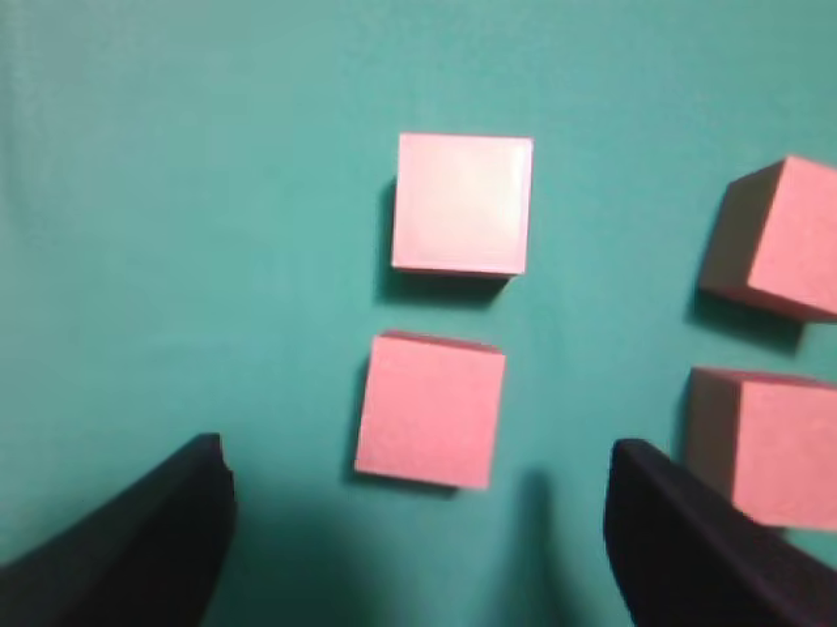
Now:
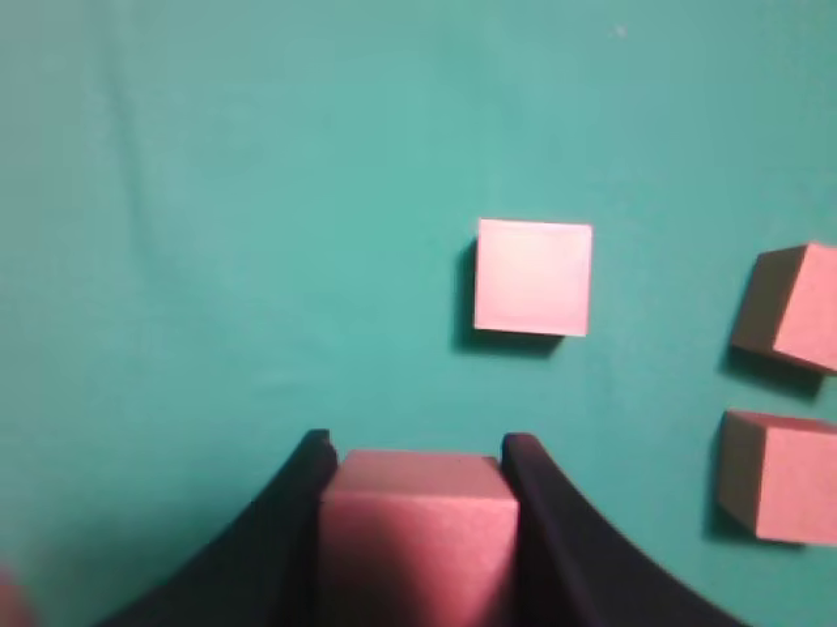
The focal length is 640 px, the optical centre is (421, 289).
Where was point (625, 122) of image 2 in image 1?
[577, 27]
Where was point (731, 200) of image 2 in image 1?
[699, 120]
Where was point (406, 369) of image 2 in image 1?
[321, 324]
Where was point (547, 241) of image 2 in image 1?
[478, 156]
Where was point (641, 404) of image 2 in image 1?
[596, 361]
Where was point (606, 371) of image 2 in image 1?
[555, 323]
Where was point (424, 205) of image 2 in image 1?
[340, 129]
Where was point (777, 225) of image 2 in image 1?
[752, 149]
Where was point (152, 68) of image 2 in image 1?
out of view
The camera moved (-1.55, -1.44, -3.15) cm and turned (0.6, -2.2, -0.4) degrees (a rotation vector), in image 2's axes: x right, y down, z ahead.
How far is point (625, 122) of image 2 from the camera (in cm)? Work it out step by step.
In image 1: (577, 27)
Lens distortion: small
With the camera's turn undone = (577, 27) rotated by (-0.6, 2.2, 0.4) degrees = (604, 33)
Shift in y = 33 - 122 = -89 px
Pixels from centre = 33 - 289 = -256 px
Depth = (focal length * move down - pixels from centre * move ahead) / shift = (640 * (-1.44) - (-256) * (-3.15)) / (-89) = (-921.6 - 806.4) / (-89) = -1728 / (-89) = 19.4 cm
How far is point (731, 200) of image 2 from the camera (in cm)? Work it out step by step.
In image 1: (699, 120)
Lens distortion: small
With the camera's turn undone = (699, 120) rotated by (-0.6, 2.2, 0.4) degrees = (729, 126)
Shift in y = 126 - 200 = -74 px
Pixels from centre = 126 - 289 = -163 px
Depth = (focal length * move down - pixels from centre * move ahead) / shift = (640 * (-1.44) - (-163) * (-3.15)) / (-74) = (-921.6 - 513.45) / (-74) = -1435.05 / (-74) = 19.4 cm
